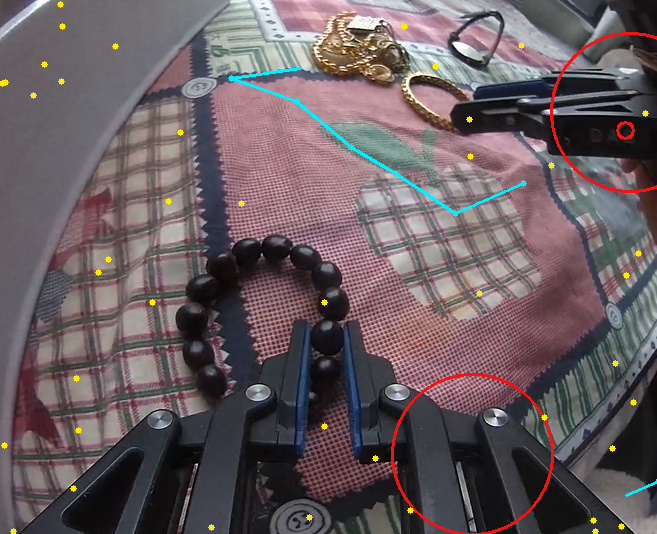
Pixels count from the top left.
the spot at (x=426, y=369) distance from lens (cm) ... 12.8
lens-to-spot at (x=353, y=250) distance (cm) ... 14.7
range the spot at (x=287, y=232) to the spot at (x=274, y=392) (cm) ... 8.2
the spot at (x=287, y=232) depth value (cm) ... 14.4
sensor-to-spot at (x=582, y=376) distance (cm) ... 14.5
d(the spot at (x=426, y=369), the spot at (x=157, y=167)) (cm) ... 16.0
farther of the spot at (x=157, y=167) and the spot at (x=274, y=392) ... spot at (x=157, y=167)
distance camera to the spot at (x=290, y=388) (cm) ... 8.1
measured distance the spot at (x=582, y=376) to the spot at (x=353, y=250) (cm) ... 16.7
